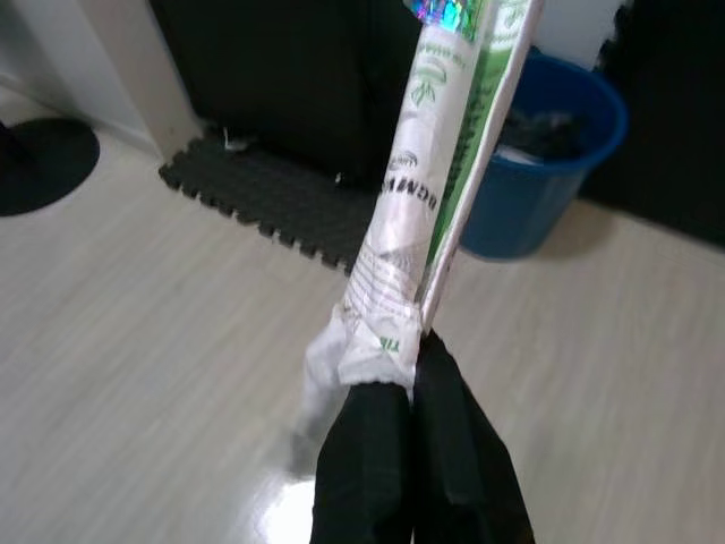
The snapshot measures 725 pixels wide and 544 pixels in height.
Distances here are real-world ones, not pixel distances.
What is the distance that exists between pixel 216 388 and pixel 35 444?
335mm

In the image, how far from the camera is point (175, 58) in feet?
3.270

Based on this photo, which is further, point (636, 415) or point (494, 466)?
point (636, 415)

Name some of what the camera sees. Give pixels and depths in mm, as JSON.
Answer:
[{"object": "crumpled white-and-green wrapper", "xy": [437, 194], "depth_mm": 99}]

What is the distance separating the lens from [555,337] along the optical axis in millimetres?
896

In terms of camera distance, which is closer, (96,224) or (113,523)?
(113,523)

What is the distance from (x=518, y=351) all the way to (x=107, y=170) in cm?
104.1

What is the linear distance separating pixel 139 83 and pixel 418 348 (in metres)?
1.099

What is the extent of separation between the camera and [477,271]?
989 millimetres

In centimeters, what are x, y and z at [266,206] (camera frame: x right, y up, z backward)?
(-22.5, 15.0, -104.8)

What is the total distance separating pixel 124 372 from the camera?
0.873 meters

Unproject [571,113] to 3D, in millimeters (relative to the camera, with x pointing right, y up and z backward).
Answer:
(402, 311, -893)

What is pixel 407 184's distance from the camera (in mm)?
98

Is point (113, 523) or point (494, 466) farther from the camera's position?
point (113, 523)

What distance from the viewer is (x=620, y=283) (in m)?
0.951

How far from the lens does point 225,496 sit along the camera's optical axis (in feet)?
2.508

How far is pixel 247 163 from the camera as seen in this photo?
1.118 m

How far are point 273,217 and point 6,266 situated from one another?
59.4 centimetres
